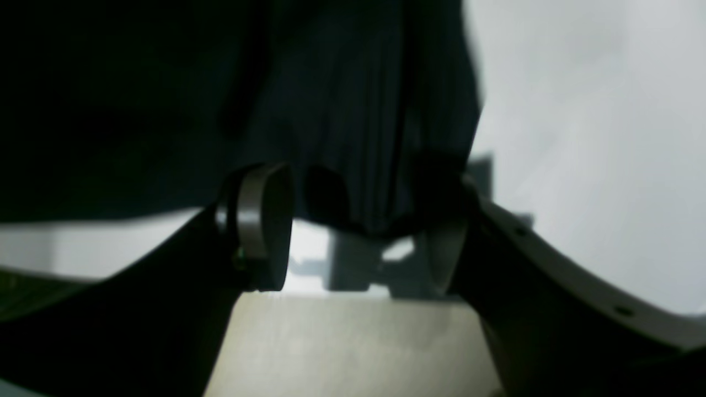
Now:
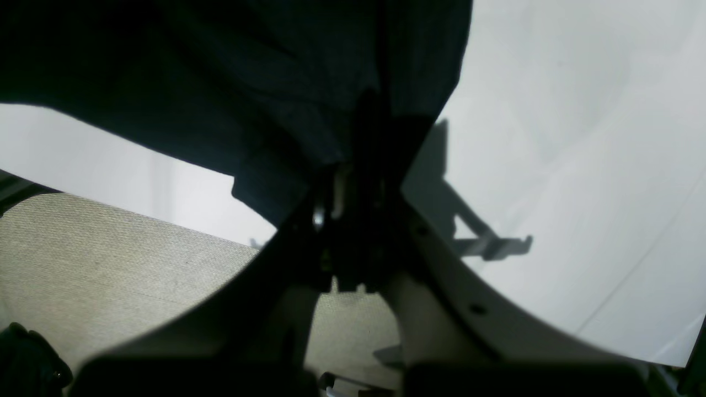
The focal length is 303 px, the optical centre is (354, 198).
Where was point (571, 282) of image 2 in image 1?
[700, 264]
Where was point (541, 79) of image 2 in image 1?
[582, 72]
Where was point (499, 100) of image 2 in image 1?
[547, 103]
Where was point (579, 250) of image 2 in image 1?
[694, 226]
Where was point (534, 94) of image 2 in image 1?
[580, 87]
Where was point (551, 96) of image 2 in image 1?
[598, 84]
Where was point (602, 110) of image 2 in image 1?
[658, 80]
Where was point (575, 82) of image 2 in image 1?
[618, 64]
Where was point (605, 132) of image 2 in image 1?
[671, 99]
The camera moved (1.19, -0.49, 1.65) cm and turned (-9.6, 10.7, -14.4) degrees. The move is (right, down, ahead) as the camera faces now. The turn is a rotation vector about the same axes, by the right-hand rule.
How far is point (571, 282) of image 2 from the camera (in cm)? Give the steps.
Match in image 1: (700, 264)
Lens distortion: too large to triangulate
Depth ≈ 22.6 cm
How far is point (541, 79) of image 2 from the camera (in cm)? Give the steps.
Match in image 1: (582, 72)
Lens distortion: small
Without the rotation = (582, 72) rotated by (9.6, -10.7, 14.4) degrees = (543, 81)
Parallax in x = 543 − 541 = 2 px, too small to triangulate
Depth ≈ 16.1 cm
